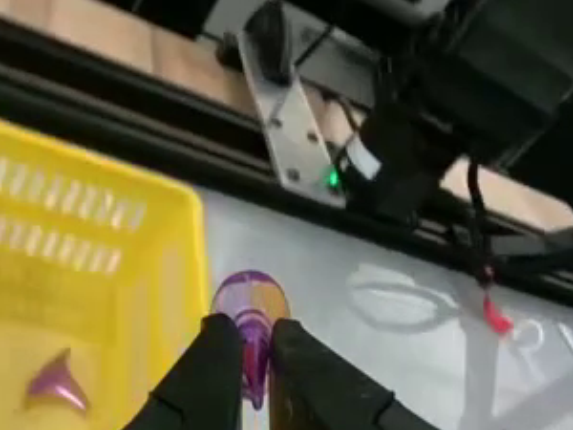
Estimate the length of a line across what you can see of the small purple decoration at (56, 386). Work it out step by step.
Physical size: about 1.7 cm
Edges: (27, 397), (74, 380)
Size in pixels = sqrt((74 - 27)^2 + (397 - 380)^2) = 50 px
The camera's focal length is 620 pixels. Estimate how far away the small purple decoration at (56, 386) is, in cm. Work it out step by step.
Depth = focal length * physical size / size in pixels = 620 * 1.7 / 50 = 21.1 cm
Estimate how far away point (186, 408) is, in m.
0.072
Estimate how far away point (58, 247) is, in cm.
26.0
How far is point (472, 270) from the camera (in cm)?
43.5
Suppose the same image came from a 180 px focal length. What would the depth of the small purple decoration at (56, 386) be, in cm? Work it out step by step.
Depth = focal length * physical size / size in pixels = 180 * 1.7 / 50 = 6.1 cm
